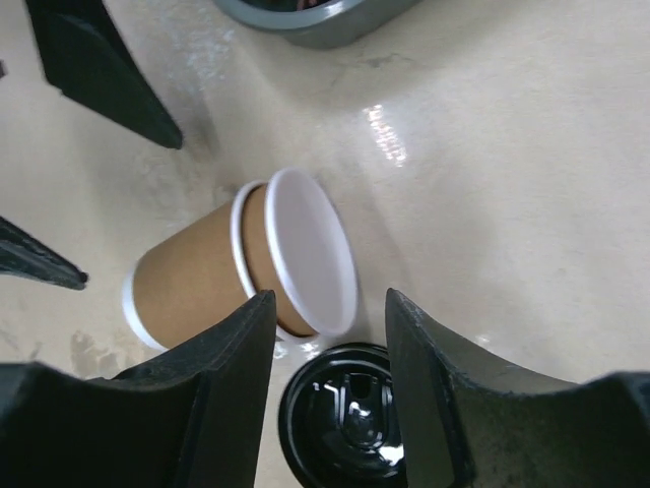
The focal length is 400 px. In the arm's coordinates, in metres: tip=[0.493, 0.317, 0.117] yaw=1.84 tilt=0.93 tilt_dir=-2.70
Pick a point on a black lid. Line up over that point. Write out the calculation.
Black lid: pixel (337, 419)
Spot straight below the gripper: (368, 284)
Offset right in the image: about -0.015 m
Offset up in the image: about -0.078 m
Image right, in the arm's axes = (cos(yaw), sin(yaw)) = (cos(1.84), sin(1.84)) = (-0.266, 0.964)
Image up, in the arm's axes = (-sin(yaw), cos(yaw)) = (-0.964, -0.266)
Move = offset right * image right + offset up * image up = -0.015 * (-0.266, 0.964) + (-0.078) * (-0.964, -0.266) = (0.079, 0.006) m
New position = tip + move = (0.493, 0.317) + (0.079, 0.006) = (0.572, 0.323) m
Distance to move = sqrt(0.079^2 + 0.006^2) = 0.079 m
Lined up to begin with (within 0.02 m)? 0.079 >= 0.02, so no
